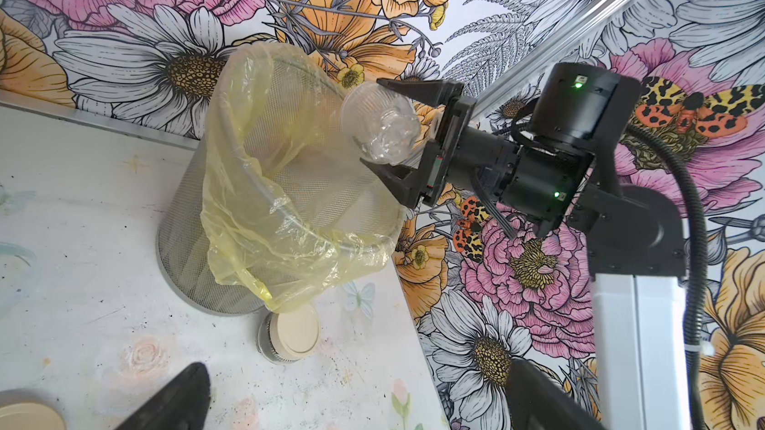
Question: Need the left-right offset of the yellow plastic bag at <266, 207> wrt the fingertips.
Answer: left 7.9 cm

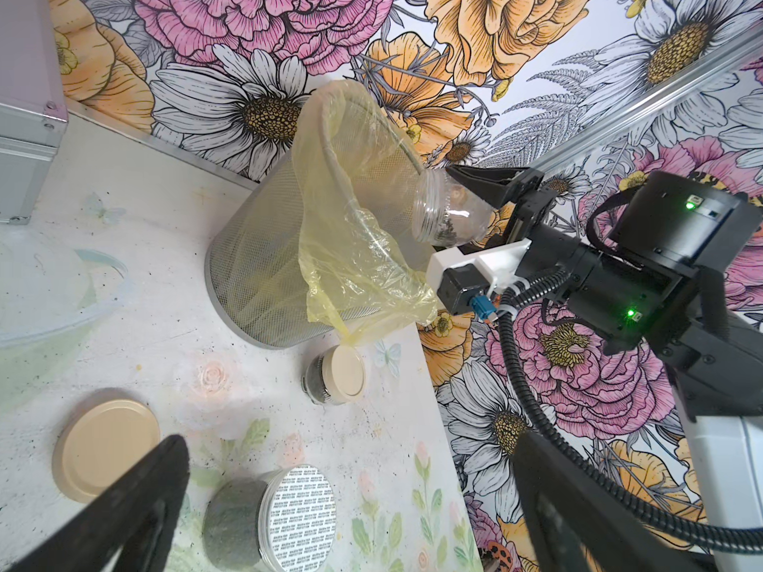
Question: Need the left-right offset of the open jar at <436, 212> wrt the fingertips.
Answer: right 8.8 cm

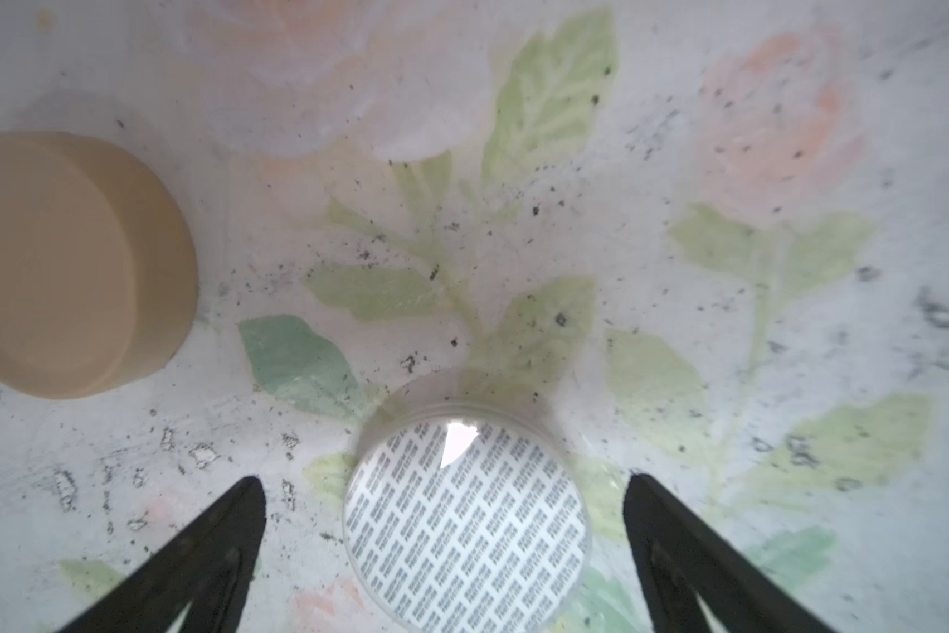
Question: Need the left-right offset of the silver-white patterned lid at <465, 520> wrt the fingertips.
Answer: right 0.5 cm

